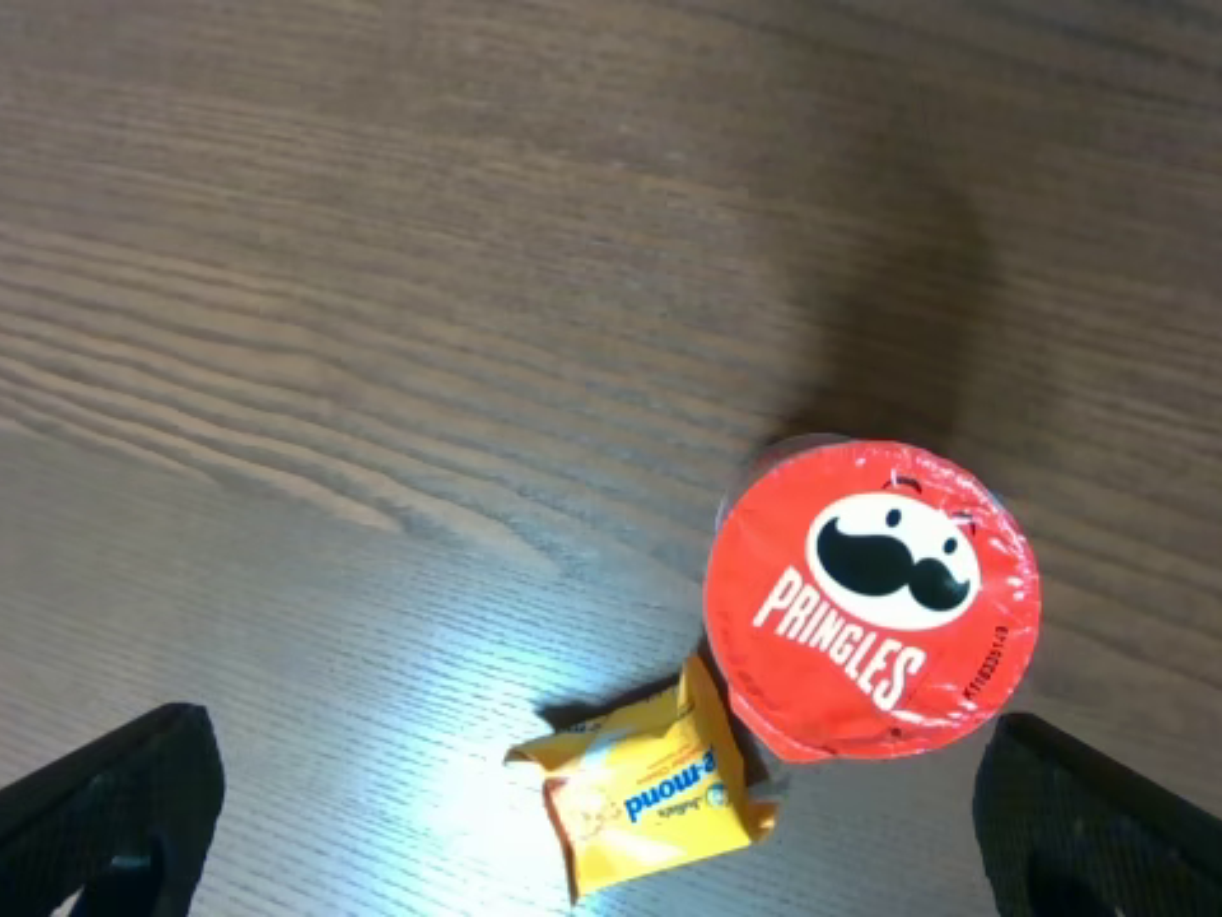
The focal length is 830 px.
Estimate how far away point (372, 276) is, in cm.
30.0
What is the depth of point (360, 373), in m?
0.302
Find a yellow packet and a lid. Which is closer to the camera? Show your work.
Yellow packet: pixel (645, 790), depth ≈ 26.2 cm
Lid: pixel (871, 582), depth ≈ 18.1 cm
Comparison: 18.1 < 26.2
Closer to the camera: lid
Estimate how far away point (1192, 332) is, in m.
0.255
